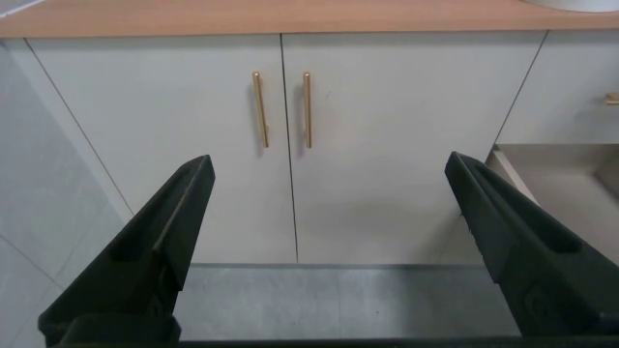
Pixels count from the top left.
(1) how much further back is the spot at (194, 276) compared to the spot at (365, 141)
Options: 0.39 meters | 2.65 meters | 0.74 meters | 1.40 meters
Solution: 0.39 meters
(2) How far does the camera sit from the spot at (606, 191)?
Options: 0.13 meters | 0.73 meters | 0.41 meters | 0.23 meters
Solution: 0.73 meters
(3) How far into the scene is the cabinet doors at (284, 174), counting from the camera?
Options: 0.66 meters | 0.38 meters
Solution: 0.66 meters
(4) Would the spot at (568, 52) be more than 0.3 meters from the camera in this shot?
Options: Yes | No
Solution: Yes
(5) the depth at the spot at (223, 202)?
Options: 0.44 meters | 0.73 meters | 0.27 meters | 1.19 meters
Solution: 0.73 meters
(6) Is the spot at (604, 210) nearer the camera than the spot at (26, 131) is?
Options: Yes | No
Solution: No
(7) Determine the distance from the spot at (365, 141) to the cabinet doors at (284, 174).
Options: 0.04 meters | 0.11 meters | 0.06 meters | 0.18 meters
Solution: 0.18 meters
